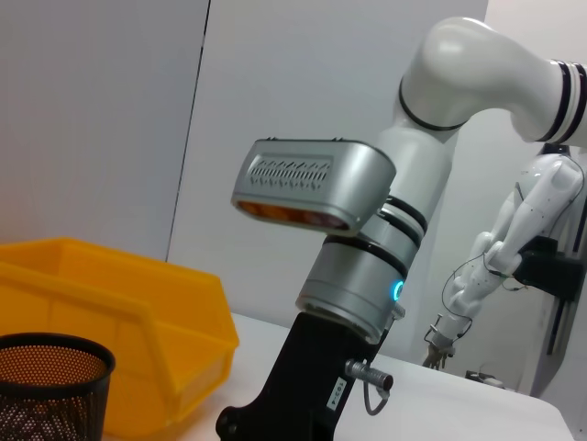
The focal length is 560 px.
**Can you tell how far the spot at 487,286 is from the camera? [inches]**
75.6 in

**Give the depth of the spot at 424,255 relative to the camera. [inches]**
31.9 in

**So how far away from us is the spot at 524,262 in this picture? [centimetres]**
193.7 cm

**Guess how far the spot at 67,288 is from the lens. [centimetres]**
44.9 cm

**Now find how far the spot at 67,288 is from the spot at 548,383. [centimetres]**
192.8 cm

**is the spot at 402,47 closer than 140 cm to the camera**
yep

